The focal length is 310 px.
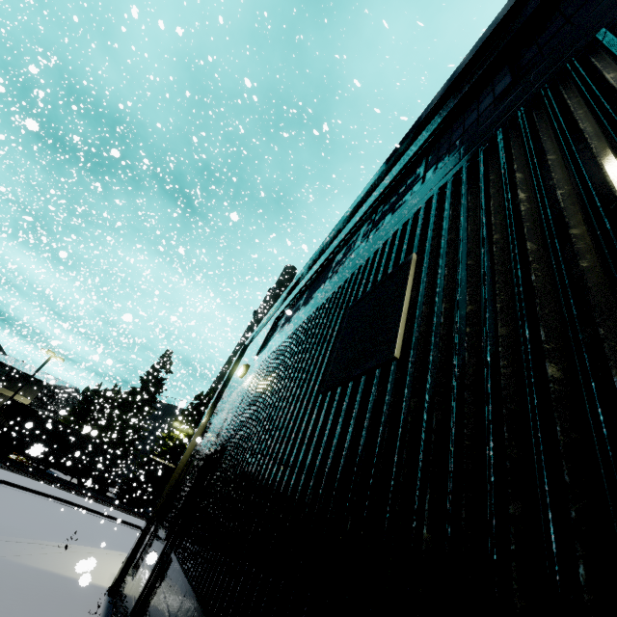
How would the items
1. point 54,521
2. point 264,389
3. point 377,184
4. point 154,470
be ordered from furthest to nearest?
point 154,470 → point 54,521 → point 377,184 → point 264,389

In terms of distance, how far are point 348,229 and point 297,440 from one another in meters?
4.39

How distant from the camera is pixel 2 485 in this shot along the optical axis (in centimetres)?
1734

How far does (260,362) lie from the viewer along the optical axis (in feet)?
23.0

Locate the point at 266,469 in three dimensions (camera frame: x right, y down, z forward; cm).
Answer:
(-40, 153, 292)

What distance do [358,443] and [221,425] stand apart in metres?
6.20

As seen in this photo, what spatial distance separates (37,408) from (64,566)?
130 ft

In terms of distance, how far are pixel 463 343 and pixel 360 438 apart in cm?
81

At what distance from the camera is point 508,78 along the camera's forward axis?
3.19 metres

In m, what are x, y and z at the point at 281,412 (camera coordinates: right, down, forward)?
(-0.30, 1.17, 3.47)

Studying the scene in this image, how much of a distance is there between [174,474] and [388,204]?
9.59 m

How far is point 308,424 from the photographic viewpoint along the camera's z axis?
8.51 ft

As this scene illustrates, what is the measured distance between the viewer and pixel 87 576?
5262mm

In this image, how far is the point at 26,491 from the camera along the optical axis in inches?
739

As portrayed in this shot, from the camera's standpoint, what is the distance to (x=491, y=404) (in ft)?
3.79

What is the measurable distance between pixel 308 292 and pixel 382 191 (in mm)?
2940

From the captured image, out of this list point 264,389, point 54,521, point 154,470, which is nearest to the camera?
point 264,389

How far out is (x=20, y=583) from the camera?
6348 mm

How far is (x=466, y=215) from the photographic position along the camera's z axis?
6.92 ft

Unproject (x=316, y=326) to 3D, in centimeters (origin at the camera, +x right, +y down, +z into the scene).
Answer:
(11, 24, 416)

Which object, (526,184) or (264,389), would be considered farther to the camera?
(264,389)

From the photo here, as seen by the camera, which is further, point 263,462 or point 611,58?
point 263,462

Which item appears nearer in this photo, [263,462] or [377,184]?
[263,462]
